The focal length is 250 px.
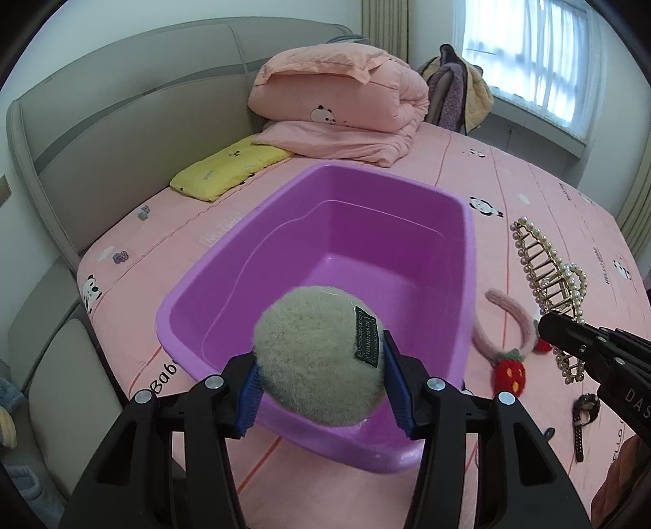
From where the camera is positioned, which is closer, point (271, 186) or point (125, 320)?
point (125, 320)

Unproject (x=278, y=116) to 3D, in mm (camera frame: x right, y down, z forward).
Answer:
(-188, -606, 822)

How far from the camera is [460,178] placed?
30.15 inches

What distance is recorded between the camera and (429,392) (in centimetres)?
7.2

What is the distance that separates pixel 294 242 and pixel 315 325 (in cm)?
29.2

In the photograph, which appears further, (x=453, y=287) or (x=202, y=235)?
(x=202, y=235)

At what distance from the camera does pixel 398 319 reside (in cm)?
40.0

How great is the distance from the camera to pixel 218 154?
0.80 metres

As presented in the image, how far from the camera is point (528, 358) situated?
1.064ft

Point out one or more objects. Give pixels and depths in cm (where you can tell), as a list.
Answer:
- folded pink duvet (346, 97): 67.0 cm
- grey-green fluffy pompom (321, 354): 9.1 cm
- black watch (584, 410)
- empty purple tub (468, 260): 23.6 cm

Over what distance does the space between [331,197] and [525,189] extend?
938mm

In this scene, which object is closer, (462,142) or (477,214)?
(477,214)

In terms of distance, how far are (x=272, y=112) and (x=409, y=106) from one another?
57.6cm

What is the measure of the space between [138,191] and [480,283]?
1.02 metres

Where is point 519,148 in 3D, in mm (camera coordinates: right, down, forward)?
(2116, -1359, 1869)

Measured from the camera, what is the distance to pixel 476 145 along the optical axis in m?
1.08

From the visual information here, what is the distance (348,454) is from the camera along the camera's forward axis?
122 mm

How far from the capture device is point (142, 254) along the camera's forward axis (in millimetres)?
502
